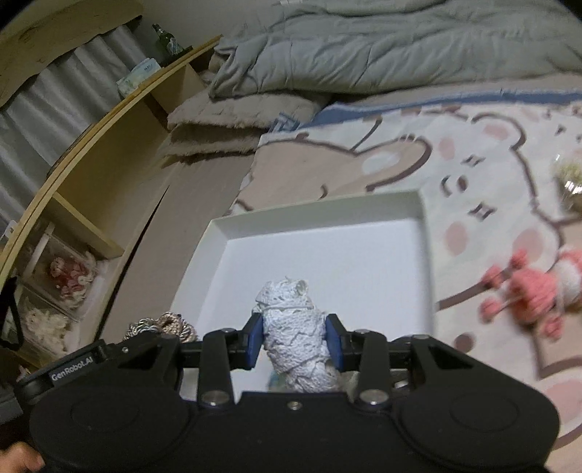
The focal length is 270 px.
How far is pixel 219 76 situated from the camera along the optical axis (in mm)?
534

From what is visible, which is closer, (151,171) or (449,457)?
(449,457)

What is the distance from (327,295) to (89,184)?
0.85 m

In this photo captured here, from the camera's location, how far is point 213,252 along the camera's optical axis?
419mm

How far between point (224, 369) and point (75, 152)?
0.70 m

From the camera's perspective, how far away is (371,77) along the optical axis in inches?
20.95

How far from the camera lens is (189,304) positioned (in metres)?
0.37

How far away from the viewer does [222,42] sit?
24.57 inches

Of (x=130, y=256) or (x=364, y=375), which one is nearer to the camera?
(x=364, y=375)

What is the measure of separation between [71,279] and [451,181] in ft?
2.75

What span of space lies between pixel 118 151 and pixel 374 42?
2.933 ft

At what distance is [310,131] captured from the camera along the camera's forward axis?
50.5cm

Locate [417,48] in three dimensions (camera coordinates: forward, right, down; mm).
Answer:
(465, 290, -491)

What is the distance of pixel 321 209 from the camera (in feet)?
1.15

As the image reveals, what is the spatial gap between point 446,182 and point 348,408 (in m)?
0.36

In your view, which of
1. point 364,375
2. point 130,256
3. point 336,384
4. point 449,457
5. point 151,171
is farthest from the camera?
point 151,171

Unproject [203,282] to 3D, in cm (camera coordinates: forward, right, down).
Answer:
(39.4, -14.1, 4.4)

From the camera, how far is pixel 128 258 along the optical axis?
604 millimetres

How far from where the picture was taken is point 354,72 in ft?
1.74

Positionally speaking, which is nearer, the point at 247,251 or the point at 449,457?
the point at 449,457

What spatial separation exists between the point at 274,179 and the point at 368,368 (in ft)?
1.50

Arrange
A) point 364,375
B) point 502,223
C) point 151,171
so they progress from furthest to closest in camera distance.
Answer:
1. point 151,171
2. point 502,223
3. point 364,375

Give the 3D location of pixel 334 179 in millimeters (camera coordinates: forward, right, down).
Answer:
(440, 64, -123)
